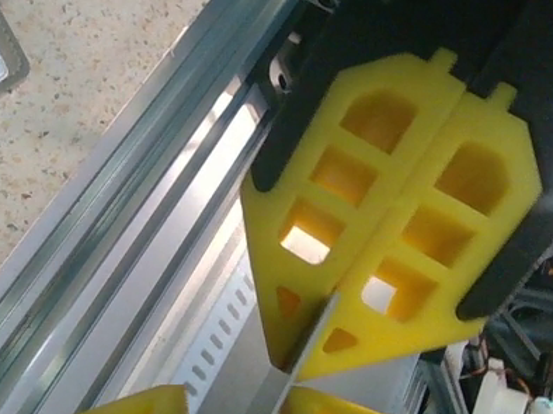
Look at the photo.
| camera proximity the surface at (166, 38) vs the surface at (431, 371) | the surface at (166, 38) |
| camera proximity the surface at (410, 341) vs the surface at (198, 274) | the surface at (410, 341) |
| camera proximity the surface at (425, 185) vs the surface at (219, 79) | the surface at (425, 185) |
